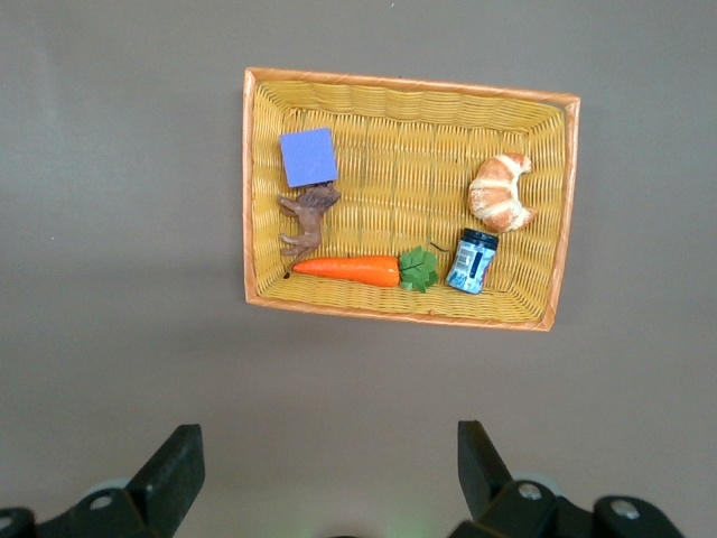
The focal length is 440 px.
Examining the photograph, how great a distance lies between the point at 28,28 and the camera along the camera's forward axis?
1.831 feet

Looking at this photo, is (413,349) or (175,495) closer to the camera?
(175,495)

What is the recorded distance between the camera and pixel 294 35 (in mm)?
552

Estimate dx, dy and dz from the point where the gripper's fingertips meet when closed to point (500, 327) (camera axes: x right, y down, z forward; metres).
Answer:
(0.187, 0.013, 0.386)

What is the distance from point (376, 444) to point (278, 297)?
274 mm

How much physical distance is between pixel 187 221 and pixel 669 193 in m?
0.651

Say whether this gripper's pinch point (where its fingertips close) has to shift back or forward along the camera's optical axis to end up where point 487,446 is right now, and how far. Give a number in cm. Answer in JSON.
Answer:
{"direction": "back", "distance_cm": 3.5}

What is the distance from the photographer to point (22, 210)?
23.49 inches

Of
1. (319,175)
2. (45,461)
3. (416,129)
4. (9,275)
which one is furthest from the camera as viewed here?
(45,461)

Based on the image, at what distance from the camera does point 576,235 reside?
58.6cm

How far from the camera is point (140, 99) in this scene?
569mm

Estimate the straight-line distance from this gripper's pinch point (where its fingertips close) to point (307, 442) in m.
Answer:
0.523

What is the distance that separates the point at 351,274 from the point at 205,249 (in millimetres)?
207

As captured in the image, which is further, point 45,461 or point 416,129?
point 45,461

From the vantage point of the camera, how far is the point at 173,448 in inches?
5.07

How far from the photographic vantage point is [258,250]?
542 mm

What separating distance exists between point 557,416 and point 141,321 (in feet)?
2.026

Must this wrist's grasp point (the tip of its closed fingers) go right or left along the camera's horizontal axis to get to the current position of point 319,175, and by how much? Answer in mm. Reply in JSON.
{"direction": "left", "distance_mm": 38}

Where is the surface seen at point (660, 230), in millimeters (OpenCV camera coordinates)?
(405, -55, 582)

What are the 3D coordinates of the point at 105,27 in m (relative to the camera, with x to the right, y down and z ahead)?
(-0.330, -0.315, 0.556)

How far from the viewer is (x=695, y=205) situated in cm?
57.5

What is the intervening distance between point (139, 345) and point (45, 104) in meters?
0.349

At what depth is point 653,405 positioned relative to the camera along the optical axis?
623 mm

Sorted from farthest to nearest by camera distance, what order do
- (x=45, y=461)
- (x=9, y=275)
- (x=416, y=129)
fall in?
(x=45, y=461) → (x=9, y=275) → (x=416, y=129)

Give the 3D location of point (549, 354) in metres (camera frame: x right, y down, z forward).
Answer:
(0.268, 0.119, 0.614)

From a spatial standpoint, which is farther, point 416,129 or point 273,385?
point 273,385

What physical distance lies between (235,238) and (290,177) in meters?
0.138
